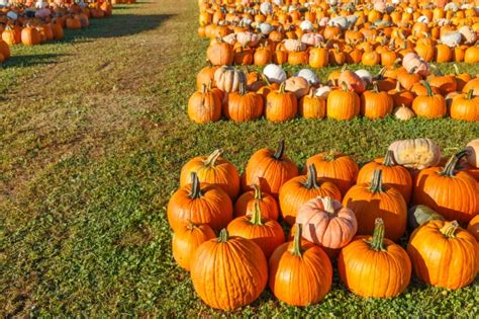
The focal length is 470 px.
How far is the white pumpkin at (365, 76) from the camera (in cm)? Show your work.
Edges: (355, 70), (372, 81)
Physical size: about 35.4 cm
Size in the image = sqrt((372 - 355)^2 + (81 - 70)^2) = 20 px
Distance from the camera = focal length * physical size / size in the image = 470 * 35.4 / 20 = 831.9 cm
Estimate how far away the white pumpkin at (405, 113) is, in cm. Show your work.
Edges: (393, 114), (414, 114)
Physical size: about 33.0 cm
Size in the image = 414 - 393 = 21 px
Distance from the camera = focal length * physical size / size in the image = 470 * 33.0 / 21 = 738.6 cm
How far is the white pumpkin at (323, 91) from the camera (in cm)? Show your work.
Edges: (315, 90), (331, 90)
Physical size: about 26.9 cm
Size in the image = 331 - 315 = 16 px
Distance from the camera = focal length * physical size / size in the image = 470 * 26.9 / 16 = 790.2 cm
